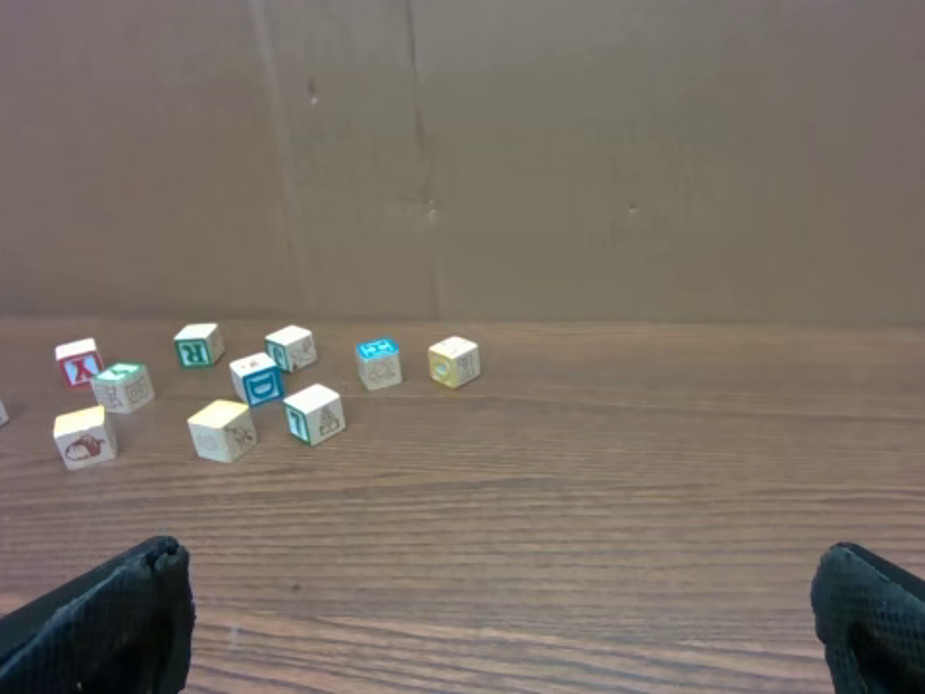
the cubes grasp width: 0.038 metres
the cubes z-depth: 0.506 metres
